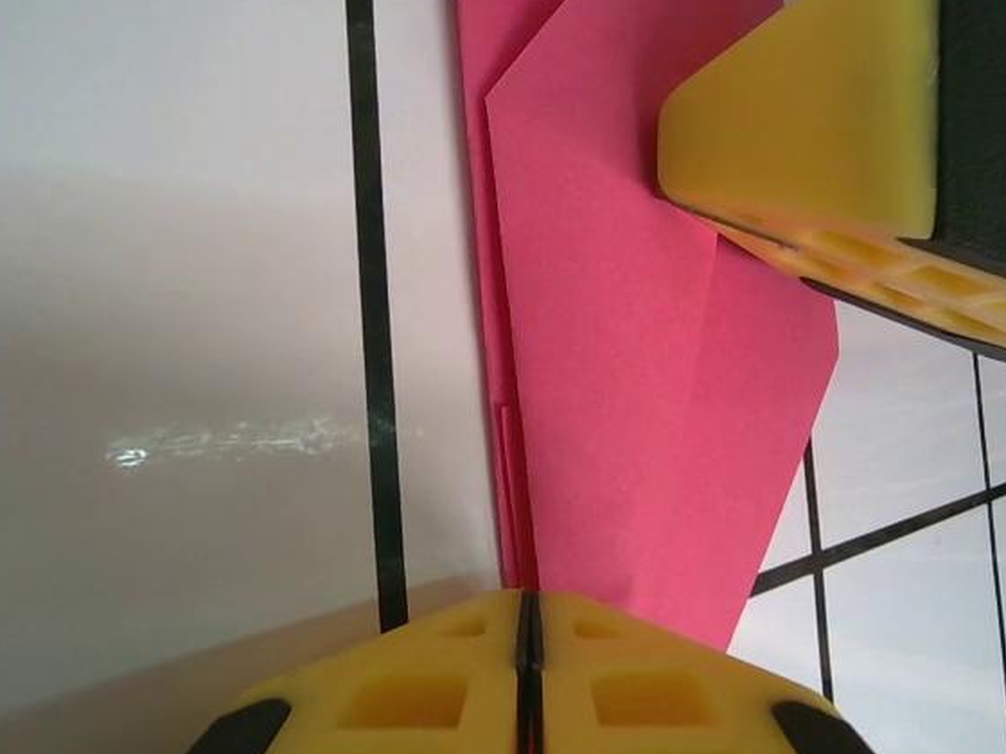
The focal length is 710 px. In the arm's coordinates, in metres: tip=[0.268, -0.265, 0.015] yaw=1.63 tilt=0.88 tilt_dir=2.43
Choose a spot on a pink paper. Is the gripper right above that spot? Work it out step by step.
Pink paper: pixel (661, 365)
Going straight down, the gripper lands at: (498, 614)
Error right in the image ≈ 0.022 m
Error up in the image ≈ 0.036 m
Image right, in the arm's axes = (cos(yaw), sin(yaw)) = (cos(1.63), sin(1.63)) = (-0.059, 0.998)
Image up, in the arm's axes = (-sin(yaw), cos(yaw)) = (-0.998, -0.059)
Move = error right × image right + error up × image up = 0.022 × (-0.059, 0.998) + 0.036 × (-0.998, -0.059) = (-0.037, 0.020) m
Goal = tip + move = (0.268, -0.265) + (-0.037, 0.020) = (0.231, -0.245) m
Length of the move = √((-0.037)² + 0.020²) = 0.042 m
Lined up (within 0.02 m)? 0.042 ≥ 0.02, so no
